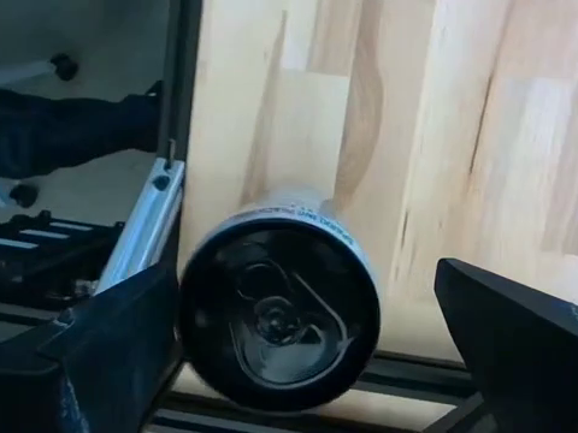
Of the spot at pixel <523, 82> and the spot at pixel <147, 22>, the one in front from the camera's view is the spot at pixel <523, 82>.
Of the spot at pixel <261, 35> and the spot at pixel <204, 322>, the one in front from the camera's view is the spot at pixel <204, 322>.
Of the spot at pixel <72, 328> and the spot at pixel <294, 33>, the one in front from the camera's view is the spot at pixel <72, 328>.
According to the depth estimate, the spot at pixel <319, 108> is 247 mm from the camera.
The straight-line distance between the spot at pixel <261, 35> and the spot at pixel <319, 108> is 58 mm.
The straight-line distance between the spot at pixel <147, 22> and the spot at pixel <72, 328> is 733 mm.
